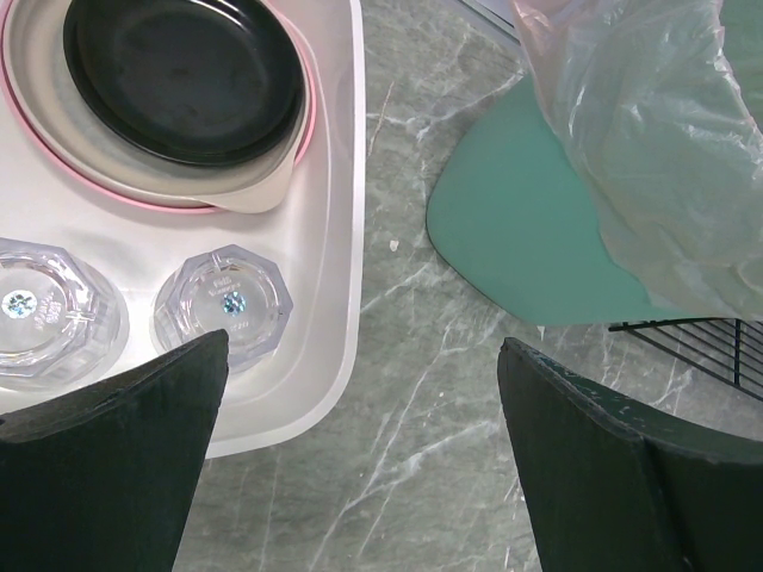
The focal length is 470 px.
From the jaws, how far left or right is the white tub at pixel 311,235 in metres? No need to be exact.
=> The TCP must translate sideways to align with the white tub at pixel 311,235, by 0.05 m left.
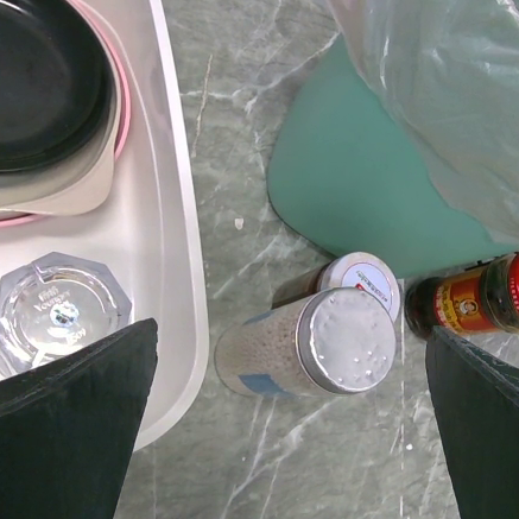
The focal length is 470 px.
From the jaws, how far left or right is the black dish at pixel 20,82 in metres? No need to be exact.
=> The TCP must translate sideways to align with the black dish at pixel 20,82, by 0.19 m left.
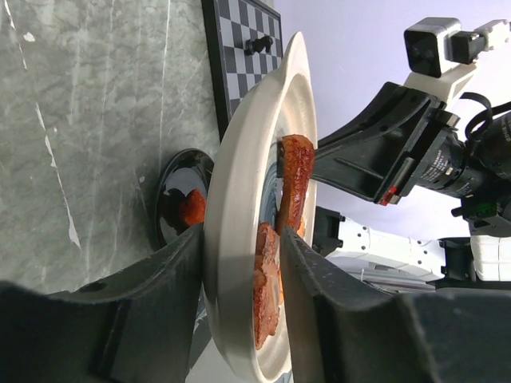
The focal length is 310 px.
From the jaws, how far left or right is the glossy round black plate at pixel 188,171 in metres? No need to be exact.
=> The TCP must translate sideways to align with the glossy round black plate at pixel 188,171, by 0.07 m left.
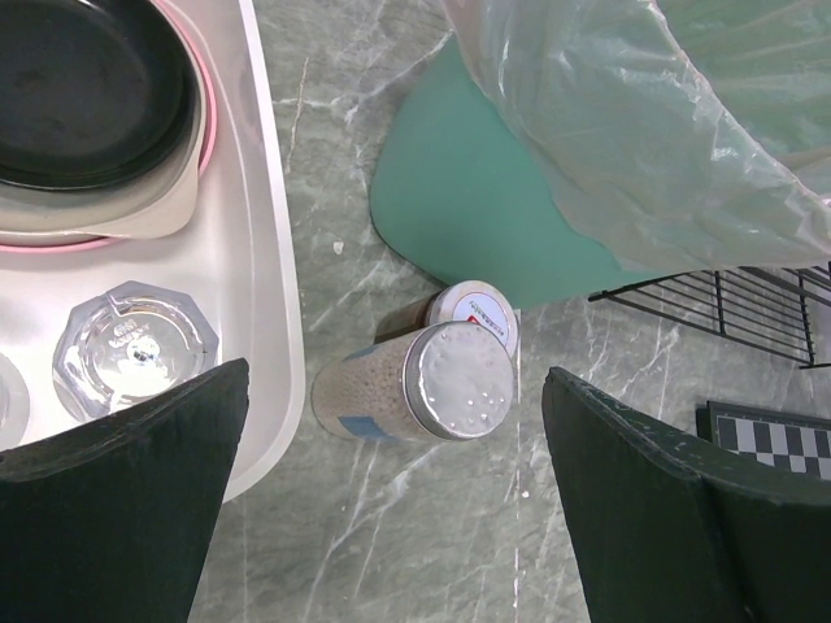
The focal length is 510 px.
From the jaws, how far left or right is the black dish at pixel 96,72 in metres? No need to be exact.
=> The TCP must translate sideways to align with the black dish at pixel 96,72, by 0.18 m left.
